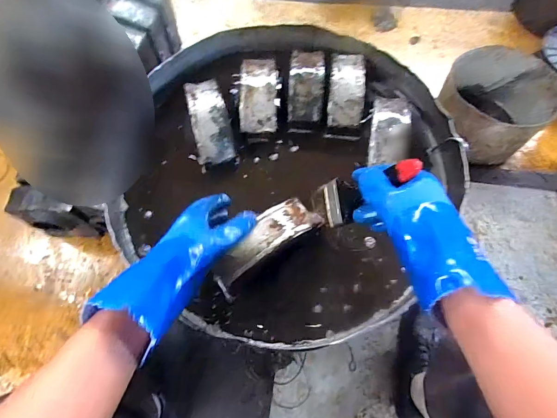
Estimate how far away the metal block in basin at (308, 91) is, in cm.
63.4
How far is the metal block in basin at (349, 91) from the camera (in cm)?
62.4
